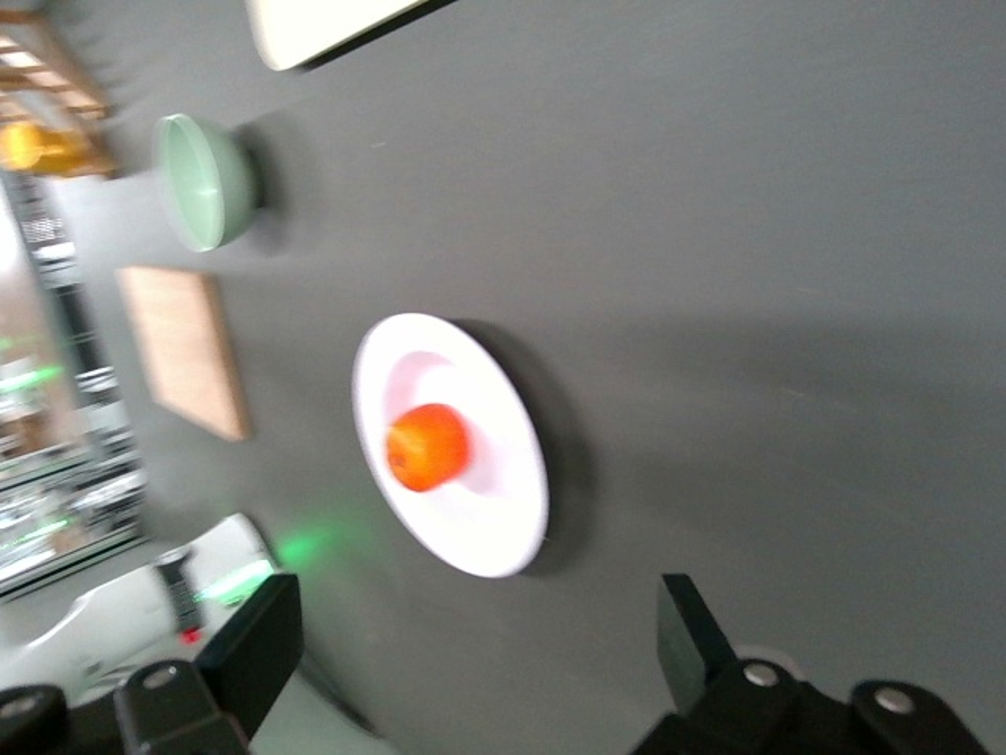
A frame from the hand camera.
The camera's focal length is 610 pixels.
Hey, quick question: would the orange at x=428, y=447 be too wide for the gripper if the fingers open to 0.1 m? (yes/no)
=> No
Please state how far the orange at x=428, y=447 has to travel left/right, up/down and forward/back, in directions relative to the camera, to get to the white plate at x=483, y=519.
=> Right: 0.041 m, then down: 0.061 m, then forward: 0.026 m
